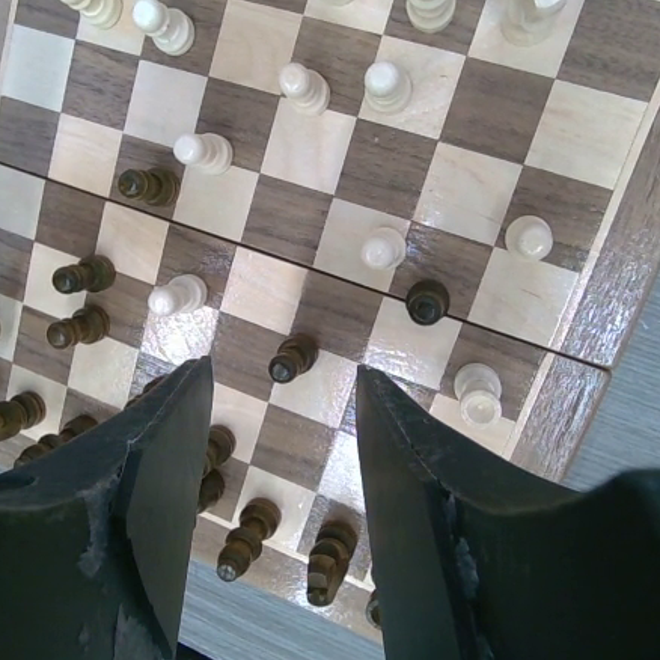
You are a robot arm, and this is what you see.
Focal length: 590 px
> Which edge of the pale pawn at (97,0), left or right as the camera sees it, should a person grab to hold it at the end farthest from the gripper?
Left
> If you covered the half of the photo that doesn't show the pale pawn, which half would stay visible, left or right?
Left
